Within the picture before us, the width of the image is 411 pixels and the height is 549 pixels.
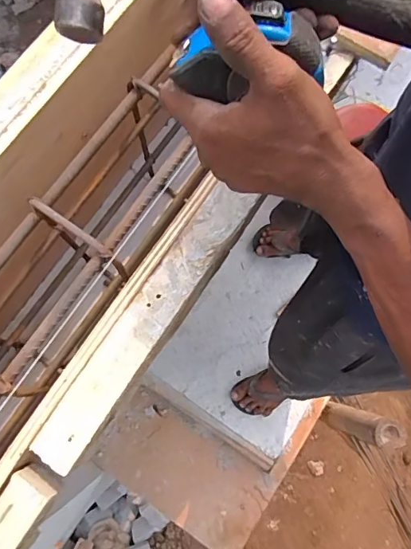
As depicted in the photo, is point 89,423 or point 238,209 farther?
point 238,209

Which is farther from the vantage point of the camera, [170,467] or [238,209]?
[170,467]

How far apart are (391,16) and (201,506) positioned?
1.22 m

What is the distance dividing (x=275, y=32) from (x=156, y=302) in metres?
0.22

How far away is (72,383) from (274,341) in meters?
0.50

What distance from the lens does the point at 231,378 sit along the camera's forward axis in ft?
4.09

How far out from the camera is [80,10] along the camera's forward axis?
237mm

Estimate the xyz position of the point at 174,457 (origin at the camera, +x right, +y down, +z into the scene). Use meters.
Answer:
(-0.088, 0.497, 1.248)

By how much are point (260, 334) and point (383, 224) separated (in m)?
1.04

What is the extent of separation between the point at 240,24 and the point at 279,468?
118.0cm

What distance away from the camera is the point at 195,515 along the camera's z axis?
121.0 centimetres

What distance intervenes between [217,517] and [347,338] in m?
0.85

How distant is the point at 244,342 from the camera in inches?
50.10

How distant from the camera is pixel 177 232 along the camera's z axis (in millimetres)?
396

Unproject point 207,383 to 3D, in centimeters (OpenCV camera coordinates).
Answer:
(0.2, 29.4, 123.5)

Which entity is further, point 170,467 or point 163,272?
point 170,467

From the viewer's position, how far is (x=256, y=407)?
3.947 feet

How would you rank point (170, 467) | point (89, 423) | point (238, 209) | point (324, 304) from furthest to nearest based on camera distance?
point (170, 467), point (324, 304), point (238, 209), point (89, 423)

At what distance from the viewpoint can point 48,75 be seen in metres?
0.42

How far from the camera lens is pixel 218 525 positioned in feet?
3.94

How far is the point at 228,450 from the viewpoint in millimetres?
1252

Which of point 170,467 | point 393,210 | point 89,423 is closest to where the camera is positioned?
point 393,210

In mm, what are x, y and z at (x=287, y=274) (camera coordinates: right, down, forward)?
(232, 1, 1315)
